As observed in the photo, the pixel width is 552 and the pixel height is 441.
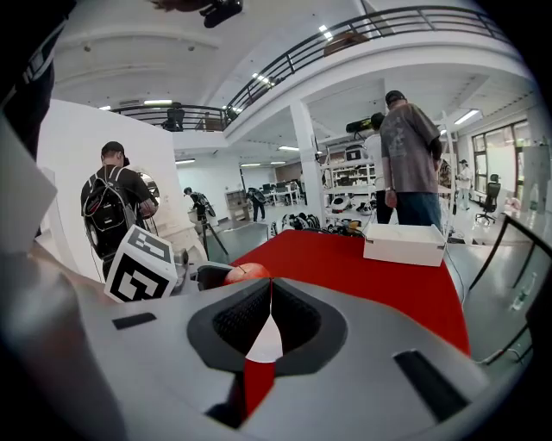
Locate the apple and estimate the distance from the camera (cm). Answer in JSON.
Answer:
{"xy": [247, 273], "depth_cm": 18.0}

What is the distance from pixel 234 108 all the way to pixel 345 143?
3.409 m

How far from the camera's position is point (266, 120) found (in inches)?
91.72

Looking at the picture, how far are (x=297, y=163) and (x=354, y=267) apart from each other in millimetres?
5231

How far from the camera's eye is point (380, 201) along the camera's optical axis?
1.137 meters

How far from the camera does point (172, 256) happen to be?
0.136 meters

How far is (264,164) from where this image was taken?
5.380m

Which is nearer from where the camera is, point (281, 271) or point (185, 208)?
point (281, 271)

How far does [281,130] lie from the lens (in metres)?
3.391

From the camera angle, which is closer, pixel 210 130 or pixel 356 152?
pixel 356 152

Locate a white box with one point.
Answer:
(404,243)

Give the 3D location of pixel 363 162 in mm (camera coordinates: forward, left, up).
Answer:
(1556, -1244, 776)

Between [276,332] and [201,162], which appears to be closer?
[276,332]

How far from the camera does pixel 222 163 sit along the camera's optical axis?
4.559m

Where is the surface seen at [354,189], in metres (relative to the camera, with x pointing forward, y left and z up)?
(1.770, -1.186, 0.413)

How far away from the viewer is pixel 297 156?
16.238 feet

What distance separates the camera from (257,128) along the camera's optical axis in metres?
2.707

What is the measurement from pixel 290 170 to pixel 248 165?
172.3 centimetres

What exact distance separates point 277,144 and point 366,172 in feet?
14.478
